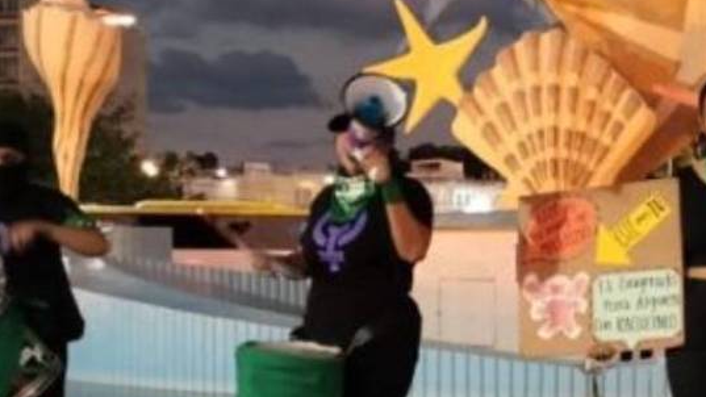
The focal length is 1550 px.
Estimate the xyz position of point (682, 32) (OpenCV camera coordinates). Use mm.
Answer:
(4496, -2280, 20938)

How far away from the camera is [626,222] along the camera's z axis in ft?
16.3

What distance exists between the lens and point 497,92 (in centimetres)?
1954

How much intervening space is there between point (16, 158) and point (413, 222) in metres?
1.43

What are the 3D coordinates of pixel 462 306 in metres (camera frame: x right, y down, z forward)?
(1.48, 1.48, 21.05)

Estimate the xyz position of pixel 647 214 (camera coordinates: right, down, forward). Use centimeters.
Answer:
(94, 5, 491)

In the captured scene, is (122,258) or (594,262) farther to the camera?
(122,258)

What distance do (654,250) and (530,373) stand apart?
10182mm

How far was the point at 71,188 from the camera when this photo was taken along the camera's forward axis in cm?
2838

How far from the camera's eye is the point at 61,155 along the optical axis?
27.5 meters

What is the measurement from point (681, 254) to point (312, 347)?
121 cm

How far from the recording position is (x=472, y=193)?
52.6 m

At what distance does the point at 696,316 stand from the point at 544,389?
34.0 feet

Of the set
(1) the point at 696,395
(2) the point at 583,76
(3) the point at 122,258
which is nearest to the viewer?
(1) the point at 696,395

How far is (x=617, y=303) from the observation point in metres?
5.00

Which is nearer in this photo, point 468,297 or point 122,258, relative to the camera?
point 468,297

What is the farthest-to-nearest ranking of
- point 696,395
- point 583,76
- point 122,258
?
point 122,258
point 583,76
point 696,395

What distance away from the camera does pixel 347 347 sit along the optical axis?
4958 millimetres

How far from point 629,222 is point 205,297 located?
13.7 m

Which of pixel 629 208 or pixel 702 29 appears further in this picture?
pixel 702 29

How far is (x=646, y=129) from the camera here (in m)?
19.1

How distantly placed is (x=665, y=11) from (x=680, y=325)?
55.3 feet

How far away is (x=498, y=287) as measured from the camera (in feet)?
68.7
